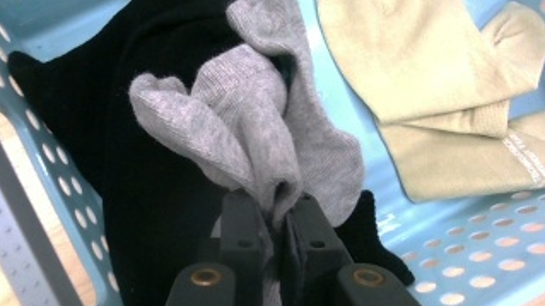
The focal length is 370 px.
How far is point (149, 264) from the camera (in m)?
0.177
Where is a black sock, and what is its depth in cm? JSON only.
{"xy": [357, 233], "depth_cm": 19.8}
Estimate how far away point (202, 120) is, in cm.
10.6
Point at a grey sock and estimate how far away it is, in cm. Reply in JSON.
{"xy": [219, 123], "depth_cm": 11.0}
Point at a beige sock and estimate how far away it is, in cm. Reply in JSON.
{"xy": [434, 74], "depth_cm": 20.4}
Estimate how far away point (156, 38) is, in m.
0.176
